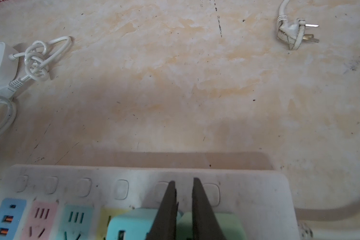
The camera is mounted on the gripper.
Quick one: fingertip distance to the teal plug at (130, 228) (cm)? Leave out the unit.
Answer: 3.9
